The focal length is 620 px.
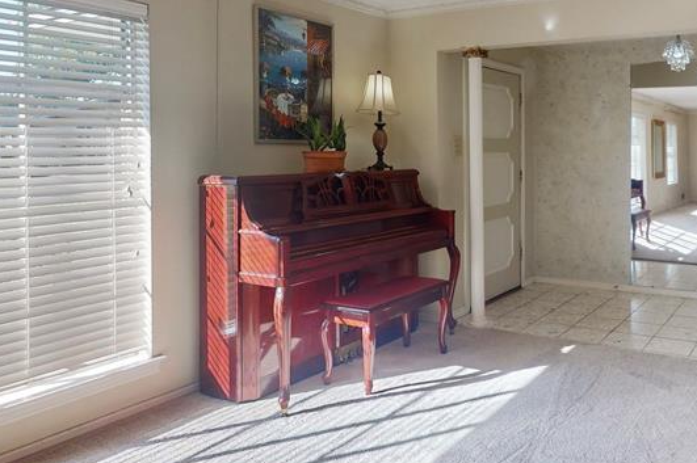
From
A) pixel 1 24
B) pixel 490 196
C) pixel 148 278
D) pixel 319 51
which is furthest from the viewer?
pixel 490 196

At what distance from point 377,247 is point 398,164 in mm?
1275

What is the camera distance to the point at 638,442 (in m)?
2.74

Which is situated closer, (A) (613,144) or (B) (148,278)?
(B) (148,278)

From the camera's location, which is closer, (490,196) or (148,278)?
(148,278)

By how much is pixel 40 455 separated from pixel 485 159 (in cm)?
351

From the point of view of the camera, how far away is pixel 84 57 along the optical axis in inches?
116

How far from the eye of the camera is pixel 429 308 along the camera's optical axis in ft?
15.8

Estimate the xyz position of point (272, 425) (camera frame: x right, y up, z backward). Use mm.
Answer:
(-340, -897, -3145)

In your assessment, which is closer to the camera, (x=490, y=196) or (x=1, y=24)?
(x=1, y=24)

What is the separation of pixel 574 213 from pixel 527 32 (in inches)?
92.9

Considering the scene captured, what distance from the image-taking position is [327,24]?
4130 millimetres

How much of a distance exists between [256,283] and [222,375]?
21.8 inches

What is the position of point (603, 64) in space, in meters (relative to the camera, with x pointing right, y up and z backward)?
(2.41, 1.57, -5.51)

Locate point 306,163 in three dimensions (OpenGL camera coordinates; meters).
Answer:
(-0.24, 0.43, -3.85)

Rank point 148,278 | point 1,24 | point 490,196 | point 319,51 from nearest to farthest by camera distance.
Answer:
point 1,24 → point 148,278 → point 319,51 → point 490,196

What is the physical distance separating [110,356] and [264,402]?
789 millimetres

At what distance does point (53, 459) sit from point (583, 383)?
2571 millimetres

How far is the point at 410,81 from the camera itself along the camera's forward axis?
4.64 meters

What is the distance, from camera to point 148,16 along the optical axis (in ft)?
10.4

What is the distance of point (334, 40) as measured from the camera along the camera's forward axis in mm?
4204

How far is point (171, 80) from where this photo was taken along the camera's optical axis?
3.29m

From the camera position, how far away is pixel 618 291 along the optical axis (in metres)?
5.56
